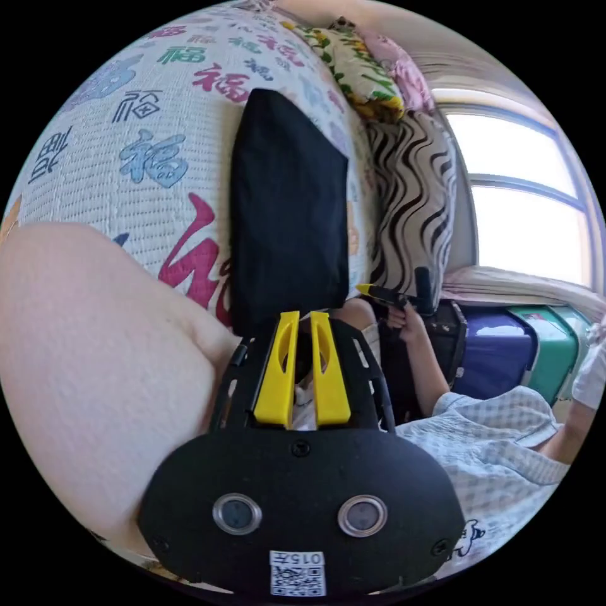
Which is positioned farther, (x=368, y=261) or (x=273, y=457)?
(x=368, y=261)

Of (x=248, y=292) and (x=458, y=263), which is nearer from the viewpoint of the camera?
(x=248, y=292)

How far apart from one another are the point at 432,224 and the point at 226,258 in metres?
0.913

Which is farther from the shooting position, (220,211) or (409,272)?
(409,272)

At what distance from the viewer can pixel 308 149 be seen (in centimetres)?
33.8

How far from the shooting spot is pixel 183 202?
0.606ft

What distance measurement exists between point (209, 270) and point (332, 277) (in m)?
0.323

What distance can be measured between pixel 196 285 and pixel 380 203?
118.3cm

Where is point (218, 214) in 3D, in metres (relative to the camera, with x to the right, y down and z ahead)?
(-0.135, -0.147, 0.233)

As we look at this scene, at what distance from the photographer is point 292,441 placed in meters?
0.048

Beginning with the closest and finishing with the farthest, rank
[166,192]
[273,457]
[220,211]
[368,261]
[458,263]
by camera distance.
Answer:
[273,457] < [166,192] < [220,211] < [368,261] < [458,263]

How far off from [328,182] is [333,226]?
0.452 ft

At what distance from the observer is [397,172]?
2.284ft

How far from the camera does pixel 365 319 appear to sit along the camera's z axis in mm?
577

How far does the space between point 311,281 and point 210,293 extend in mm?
231

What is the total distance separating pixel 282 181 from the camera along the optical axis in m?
0.311

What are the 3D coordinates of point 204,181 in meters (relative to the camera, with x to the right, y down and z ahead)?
(-0.153, -0.194, 0.202)

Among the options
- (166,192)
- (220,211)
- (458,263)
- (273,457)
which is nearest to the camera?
(273,457)

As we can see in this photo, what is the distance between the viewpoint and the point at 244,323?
0.296m

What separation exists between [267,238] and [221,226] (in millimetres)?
88

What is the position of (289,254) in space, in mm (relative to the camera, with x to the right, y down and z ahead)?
(-32, -110, 350)

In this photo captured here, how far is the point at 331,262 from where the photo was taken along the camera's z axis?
46.5cm

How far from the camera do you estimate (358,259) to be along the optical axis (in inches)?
25.51
